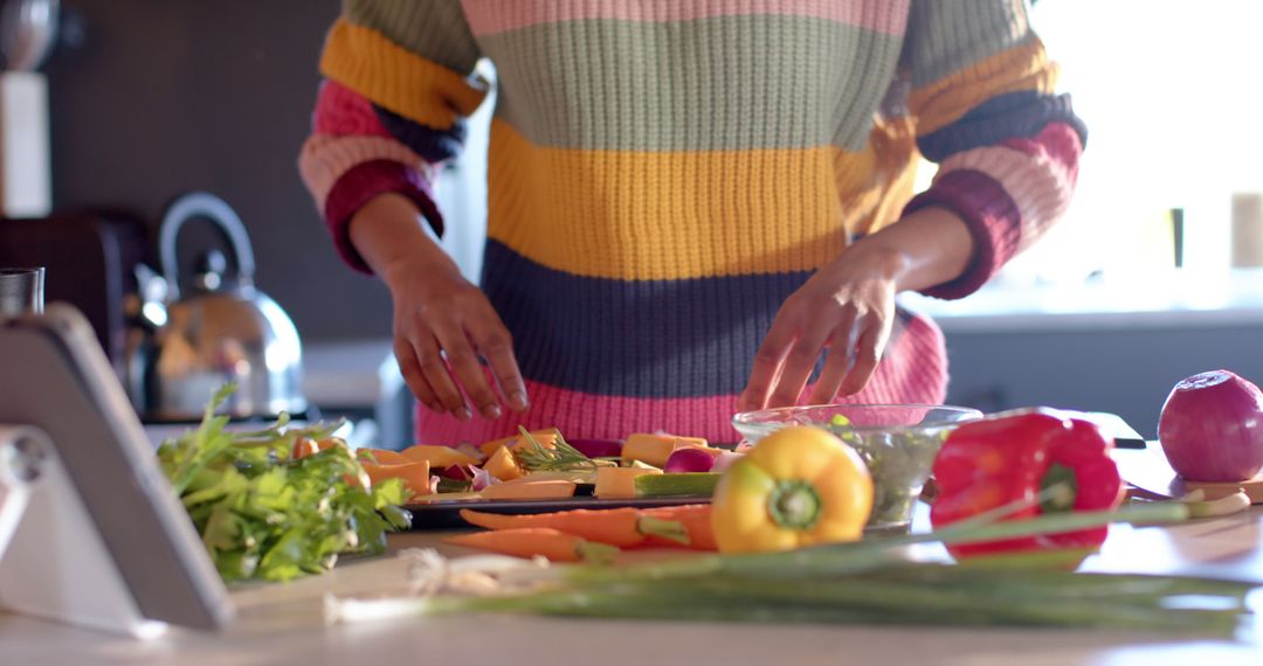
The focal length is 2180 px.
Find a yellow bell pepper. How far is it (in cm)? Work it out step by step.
Position in the image: (792, 493)
Opposite edges: (711, 518), (868, 472)
Size in pixels = √((868 - 711)² + (518 - 472)²) = 164 px
Actual size ≈ 8.5 cm
Depth = focal length × actual size / size in pixels = 2180 × 8.5 / 164 = 113.0 cm
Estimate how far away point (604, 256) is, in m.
1.78
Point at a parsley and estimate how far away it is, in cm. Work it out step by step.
Position in the image: (277, 498)
Opposite edges: (158, 458), (404, 528)
Size in pixels = √((404 - 158)² + (528 - 458)²) = 256 px
Actual size ≈ 13.9 cm
Depth = focal length × actual size / size in pixels = 2180 × 13.9 / 256 = 118.4 cm
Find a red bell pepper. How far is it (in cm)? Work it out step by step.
Position in the image: (1026, 474)
Opposite edges: (934, 477), (1117, 472)
Size in pixels = √((1117 - 934)² + (477 - 472)²) = 183 px
Actual size ≈ 9.8 cm
Depth = focal length × actual size / size in pixels = 2180 × 9.8 / 183 = 116.7 cm
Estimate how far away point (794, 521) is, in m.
1.13
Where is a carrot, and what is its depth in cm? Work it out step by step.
Position in the image: (585, 524)
Opposite edges: (461, 517), (683, 532)
Size in pixels = √((683 - 461)² + (532 - 517)²) = 223 px
Actual size ≈ 12.7 cm
Depth = focal length × actual size / size in pixels = 2180 × 12.7 / 223 = 124.2 cm
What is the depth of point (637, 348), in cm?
177.1
